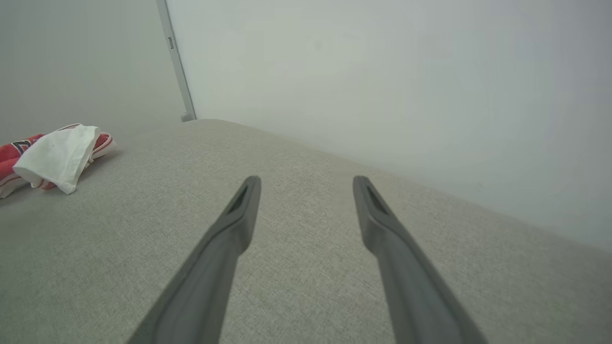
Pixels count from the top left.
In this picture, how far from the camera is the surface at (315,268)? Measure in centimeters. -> about 21.8 cm
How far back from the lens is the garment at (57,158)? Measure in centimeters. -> about 32.8 cm
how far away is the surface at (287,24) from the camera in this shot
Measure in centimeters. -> about 53.6 cm
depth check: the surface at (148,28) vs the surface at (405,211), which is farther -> the surface at (148,28)
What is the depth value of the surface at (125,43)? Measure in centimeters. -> about 70.5 cm
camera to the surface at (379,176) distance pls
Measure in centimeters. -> about 37.0 cm
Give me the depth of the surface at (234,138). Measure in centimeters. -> about 47.8 cm
